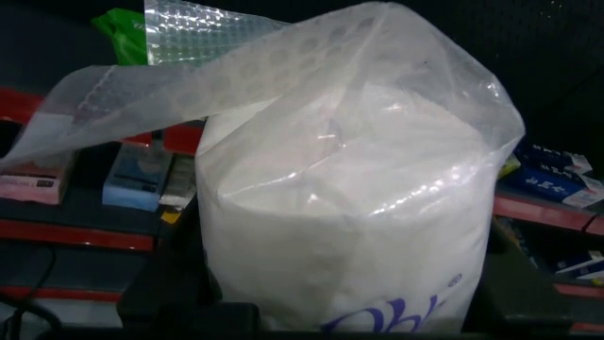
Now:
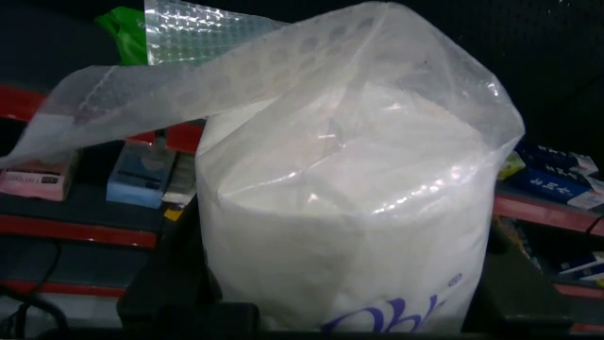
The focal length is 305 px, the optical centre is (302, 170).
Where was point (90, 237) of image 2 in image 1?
[86, 241]
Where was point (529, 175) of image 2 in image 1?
[525, 174]
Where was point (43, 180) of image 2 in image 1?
[39, 184]
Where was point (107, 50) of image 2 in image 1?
[103, 51]
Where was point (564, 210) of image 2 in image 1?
[560, 208]
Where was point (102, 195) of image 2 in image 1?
[98, 199]
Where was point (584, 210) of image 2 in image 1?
[579, 208]
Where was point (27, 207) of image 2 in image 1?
[22, 211]
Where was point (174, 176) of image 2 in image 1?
[170, 178]
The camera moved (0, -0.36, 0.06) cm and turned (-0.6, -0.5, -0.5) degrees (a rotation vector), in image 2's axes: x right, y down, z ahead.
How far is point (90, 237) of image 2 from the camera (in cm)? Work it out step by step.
Match in image 1: (86, 241)
Lens distortion: small
Corrected for the turn = (86, 241) rotated by (0.6, 0.5, 0.5) degrees = (90, 235)
Parallax in y = 235 - 237 = -2 px, too small to triangulate
Estimated depth: about 65.5 cm
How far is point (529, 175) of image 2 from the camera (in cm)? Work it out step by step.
Match in image 1: (525, 174)
Lens distortion: small
Corrected for the turn = (525, 174) rotated by (0.6, 0.5, 0.5) degrees = (529, 173)
Parallax in y = 173 - 175 = -2 px, too small to triangulate
Estimated depth: about 53.2 cm
